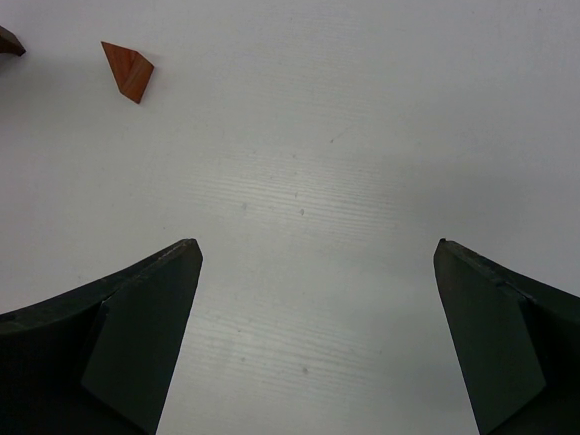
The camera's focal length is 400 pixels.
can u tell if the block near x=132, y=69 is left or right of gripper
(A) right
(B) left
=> B
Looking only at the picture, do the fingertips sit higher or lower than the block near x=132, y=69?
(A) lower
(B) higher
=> A
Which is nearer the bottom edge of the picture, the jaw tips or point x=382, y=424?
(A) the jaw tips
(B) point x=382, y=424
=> B
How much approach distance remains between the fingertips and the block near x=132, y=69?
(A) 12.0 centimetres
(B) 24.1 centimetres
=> B
